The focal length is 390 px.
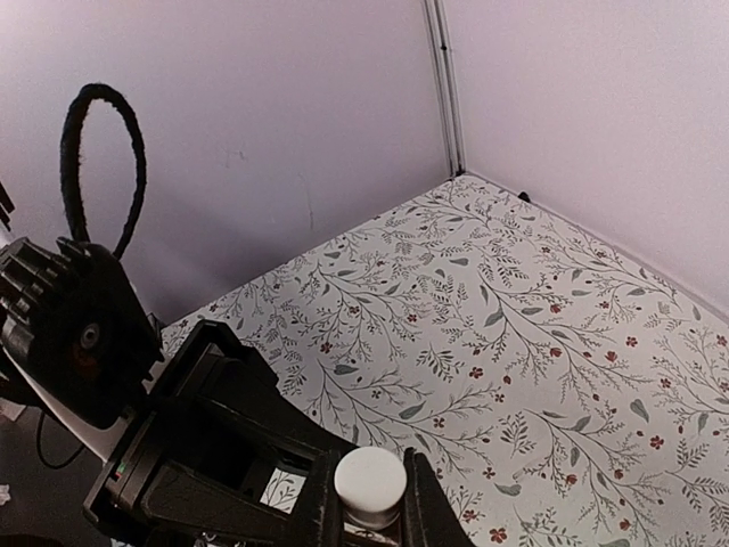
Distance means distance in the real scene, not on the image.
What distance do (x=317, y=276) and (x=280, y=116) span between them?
0.939 feet

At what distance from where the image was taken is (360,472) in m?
0.075

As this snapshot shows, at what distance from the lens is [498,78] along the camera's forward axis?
0.620 meters

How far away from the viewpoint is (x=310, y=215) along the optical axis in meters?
0.757

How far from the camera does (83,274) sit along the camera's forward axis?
0.073 metres

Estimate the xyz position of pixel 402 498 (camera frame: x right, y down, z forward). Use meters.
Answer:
(0.008, 0.048, 0.073)

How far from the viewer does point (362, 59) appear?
64.6 centimetres

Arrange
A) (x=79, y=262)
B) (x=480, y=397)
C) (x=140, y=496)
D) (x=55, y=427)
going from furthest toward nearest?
(x=55, y=427), (x=480, y=397), (x=140, y=496), (x=79, y=262)

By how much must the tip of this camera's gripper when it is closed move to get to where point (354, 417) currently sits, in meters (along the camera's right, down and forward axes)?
(-0.015, 0.121, 0.346)

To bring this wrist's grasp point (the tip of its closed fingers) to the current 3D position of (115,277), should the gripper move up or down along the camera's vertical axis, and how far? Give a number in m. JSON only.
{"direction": "up", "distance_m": 0.051}

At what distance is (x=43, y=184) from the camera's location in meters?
0.471

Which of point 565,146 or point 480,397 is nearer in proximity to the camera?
point 480,397

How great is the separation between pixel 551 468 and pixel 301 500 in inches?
14.42

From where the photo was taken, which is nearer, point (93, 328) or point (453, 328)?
point (93, 328)

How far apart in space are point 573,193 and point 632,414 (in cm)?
39.9

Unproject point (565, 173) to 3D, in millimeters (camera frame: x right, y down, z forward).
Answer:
(345, -168, 598)

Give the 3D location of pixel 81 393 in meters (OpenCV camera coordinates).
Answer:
(-0.073, 0.031, 0.077)

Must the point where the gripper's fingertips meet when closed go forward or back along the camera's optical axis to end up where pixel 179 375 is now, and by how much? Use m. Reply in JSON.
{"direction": "forward", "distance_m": 0.046}

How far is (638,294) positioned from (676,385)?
155mm

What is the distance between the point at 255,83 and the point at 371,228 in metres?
0.338

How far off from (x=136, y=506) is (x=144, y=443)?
24 millimetres

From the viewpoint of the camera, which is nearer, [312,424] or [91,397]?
[91,397]

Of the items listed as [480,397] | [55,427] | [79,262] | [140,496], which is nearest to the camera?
[79,262]

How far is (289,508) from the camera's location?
0.363m

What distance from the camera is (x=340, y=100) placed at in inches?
26.30

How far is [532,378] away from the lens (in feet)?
1.375

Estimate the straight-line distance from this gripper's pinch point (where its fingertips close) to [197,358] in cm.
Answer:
9.0
